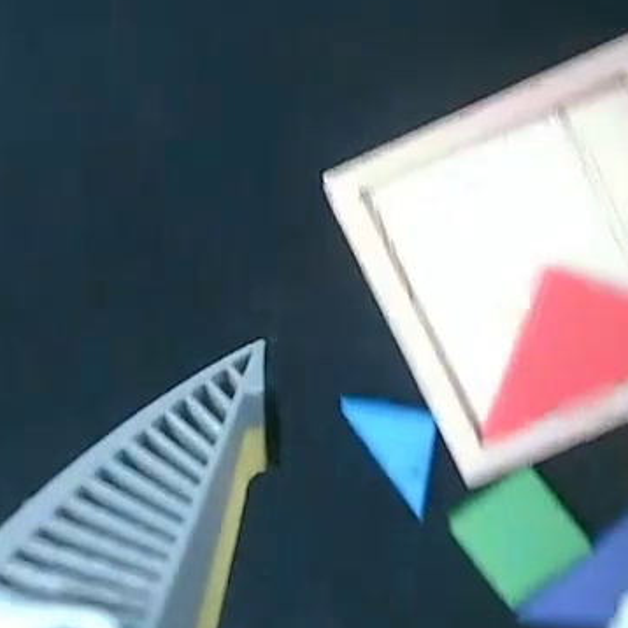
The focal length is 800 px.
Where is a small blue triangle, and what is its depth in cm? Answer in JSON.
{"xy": [395, 446], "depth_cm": 28.1}
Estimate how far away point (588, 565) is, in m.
0.276
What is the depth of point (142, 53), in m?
0.296
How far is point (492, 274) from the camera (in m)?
0.283
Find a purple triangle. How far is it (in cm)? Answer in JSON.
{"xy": [604, 570], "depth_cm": 27.6}
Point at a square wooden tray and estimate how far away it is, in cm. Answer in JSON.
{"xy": [465, 211], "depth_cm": 28.3}
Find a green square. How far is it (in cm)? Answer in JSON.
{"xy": [518, 532], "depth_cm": 27.5}
